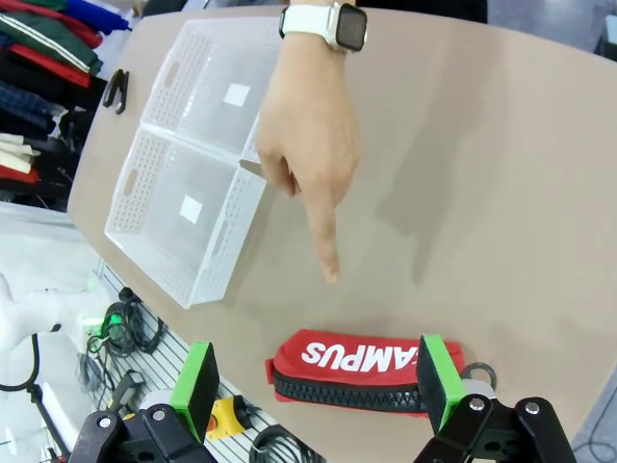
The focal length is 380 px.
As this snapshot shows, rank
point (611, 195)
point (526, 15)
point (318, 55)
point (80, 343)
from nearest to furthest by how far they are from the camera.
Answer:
point (318, 55)
point (611, 195)
point (80, 343)
point (526, 15)

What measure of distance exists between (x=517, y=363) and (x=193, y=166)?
1.867ft

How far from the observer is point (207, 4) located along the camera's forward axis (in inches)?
86.54

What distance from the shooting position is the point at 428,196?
16.30 inches

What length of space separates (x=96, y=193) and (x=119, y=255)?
0.710ft

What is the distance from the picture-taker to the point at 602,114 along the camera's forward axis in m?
0.311

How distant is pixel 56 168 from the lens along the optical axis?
253.0 centimetres

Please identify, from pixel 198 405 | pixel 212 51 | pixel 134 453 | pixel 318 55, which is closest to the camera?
pixel 134 453

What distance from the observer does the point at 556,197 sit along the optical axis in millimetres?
337

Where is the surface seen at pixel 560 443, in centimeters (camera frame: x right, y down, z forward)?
(6.3, 5.3, 6.8)

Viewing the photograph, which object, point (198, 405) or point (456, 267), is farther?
point (456, 267)

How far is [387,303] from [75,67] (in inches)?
73.75

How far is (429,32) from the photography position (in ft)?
1.417

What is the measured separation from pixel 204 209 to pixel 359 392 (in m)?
0.399

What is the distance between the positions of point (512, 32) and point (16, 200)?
295.7 cm

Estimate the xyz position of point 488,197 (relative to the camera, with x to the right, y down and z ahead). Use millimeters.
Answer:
(195, -38, 377)

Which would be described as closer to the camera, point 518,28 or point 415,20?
point 415,20

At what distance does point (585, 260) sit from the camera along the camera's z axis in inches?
12.32

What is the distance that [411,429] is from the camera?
0.386 meters

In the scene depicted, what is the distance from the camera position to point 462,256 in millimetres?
385

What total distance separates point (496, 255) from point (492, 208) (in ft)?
0.166

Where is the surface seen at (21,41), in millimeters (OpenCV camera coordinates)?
(-1334, -895, 1224)

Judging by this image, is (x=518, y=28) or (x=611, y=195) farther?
(x=518, y=28)
